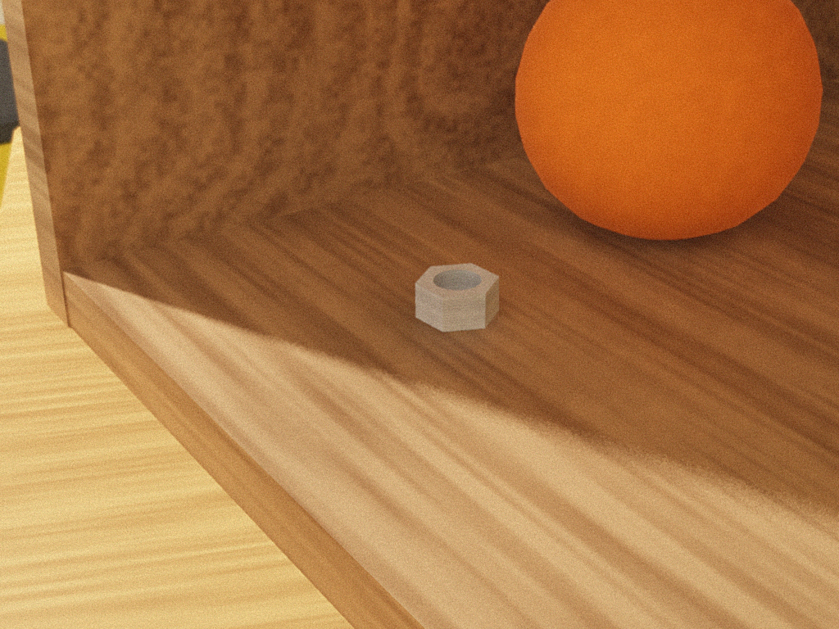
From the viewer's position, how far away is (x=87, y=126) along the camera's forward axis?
325 mm

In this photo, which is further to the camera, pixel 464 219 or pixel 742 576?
pixel 464 219

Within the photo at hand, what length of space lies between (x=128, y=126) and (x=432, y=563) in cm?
15.0

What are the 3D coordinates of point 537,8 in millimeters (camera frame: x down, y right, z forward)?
(-83, 32, 383)

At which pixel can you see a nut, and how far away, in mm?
(457,297), 299 mm

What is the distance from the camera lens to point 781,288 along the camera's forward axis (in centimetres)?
31.9

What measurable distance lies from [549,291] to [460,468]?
3.01 inches

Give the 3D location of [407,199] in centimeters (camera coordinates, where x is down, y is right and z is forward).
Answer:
(-3.0, -0.3, 37.2)

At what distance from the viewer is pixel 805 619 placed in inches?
8.44

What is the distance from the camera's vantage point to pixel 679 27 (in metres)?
0.305

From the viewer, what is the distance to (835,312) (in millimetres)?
308

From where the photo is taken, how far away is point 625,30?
308 mm

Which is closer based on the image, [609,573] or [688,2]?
[609,573]

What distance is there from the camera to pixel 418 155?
1.246 ft

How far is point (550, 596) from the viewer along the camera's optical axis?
0.221 metres

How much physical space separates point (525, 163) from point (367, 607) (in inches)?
7.51

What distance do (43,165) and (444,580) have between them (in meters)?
0.154

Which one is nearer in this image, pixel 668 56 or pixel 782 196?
pixel 668 56
